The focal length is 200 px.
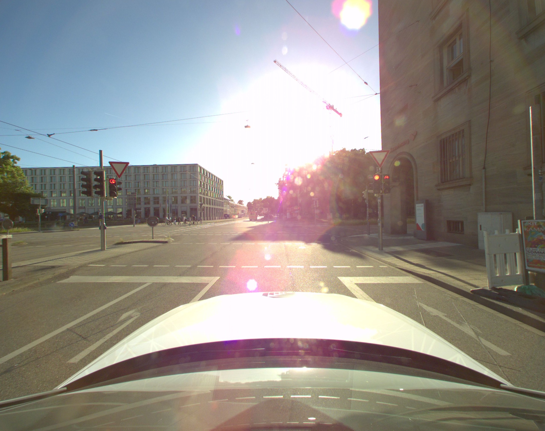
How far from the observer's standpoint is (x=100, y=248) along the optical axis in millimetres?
9945

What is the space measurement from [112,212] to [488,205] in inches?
4026

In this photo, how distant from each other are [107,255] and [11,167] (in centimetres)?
5992

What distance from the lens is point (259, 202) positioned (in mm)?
79275

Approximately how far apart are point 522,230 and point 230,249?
28.6 feet

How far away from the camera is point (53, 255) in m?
8.40

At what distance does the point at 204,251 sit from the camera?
8.90m

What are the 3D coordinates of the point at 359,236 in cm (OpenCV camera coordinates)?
(568, 148, 1396)

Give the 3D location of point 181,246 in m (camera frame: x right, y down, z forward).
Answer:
(-4.88, 1.62, 10.51)

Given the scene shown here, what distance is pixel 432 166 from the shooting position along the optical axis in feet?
32.1

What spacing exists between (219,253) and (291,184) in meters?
41.3

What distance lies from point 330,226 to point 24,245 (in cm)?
2452

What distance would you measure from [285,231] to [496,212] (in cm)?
1437

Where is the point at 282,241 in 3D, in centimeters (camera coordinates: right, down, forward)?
(34, 160, 1233)

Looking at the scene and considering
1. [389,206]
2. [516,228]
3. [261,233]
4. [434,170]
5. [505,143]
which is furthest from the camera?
[261,233]

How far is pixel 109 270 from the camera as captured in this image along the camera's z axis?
19.6 feet

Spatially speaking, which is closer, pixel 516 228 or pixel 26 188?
pixel 516 228

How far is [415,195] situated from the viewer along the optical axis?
11.0 m

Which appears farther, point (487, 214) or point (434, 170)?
point (434, 170)

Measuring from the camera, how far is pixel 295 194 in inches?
1807

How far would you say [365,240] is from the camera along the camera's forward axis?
11448mm

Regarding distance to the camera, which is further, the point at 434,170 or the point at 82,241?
the point at 82,241

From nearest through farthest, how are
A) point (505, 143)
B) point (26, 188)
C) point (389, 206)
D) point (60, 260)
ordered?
point (505, 143) → point (60, 260) → point (389, 206) → point (26, 188)
